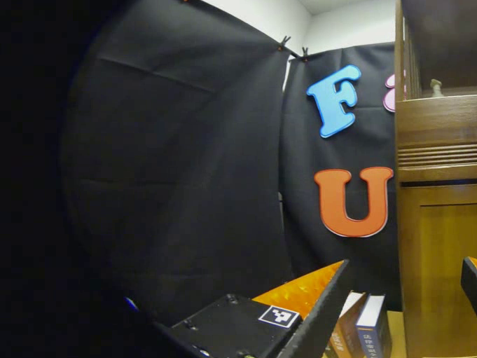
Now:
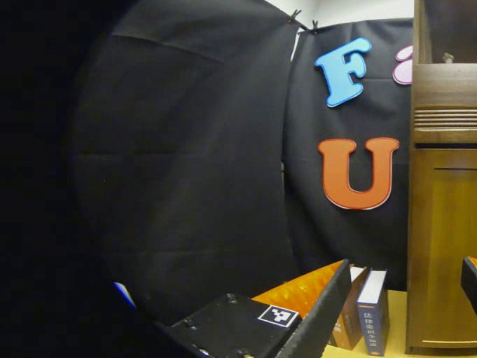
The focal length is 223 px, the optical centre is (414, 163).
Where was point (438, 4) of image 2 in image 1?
[421, 29]
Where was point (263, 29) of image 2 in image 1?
[252, 57]
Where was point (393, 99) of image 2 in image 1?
[385, 127]
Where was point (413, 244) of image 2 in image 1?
[405, 275]
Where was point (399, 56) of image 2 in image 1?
[389, 83]
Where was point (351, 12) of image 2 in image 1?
[341, 37]
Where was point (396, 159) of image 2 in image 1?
[390, 187]
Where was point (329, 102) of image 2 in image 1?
[323, 133]
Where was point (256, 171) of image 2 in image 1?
[254, 202]
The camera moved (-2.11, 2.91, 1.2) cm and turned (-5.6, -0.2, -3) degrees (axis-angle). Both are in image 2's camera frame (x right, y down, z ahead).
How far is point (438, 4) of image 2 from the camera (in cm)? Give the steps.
Match in image 1: (421, 29)
Lens distortion: too large to triangulate
Estimated depth ≈ 51.1 cm
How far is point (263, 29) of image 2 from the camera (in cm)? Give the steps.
Match in image 1: (252, 57)
Lens distortion: too large to triangulate
Estimated depth ≈ 52.9 cm
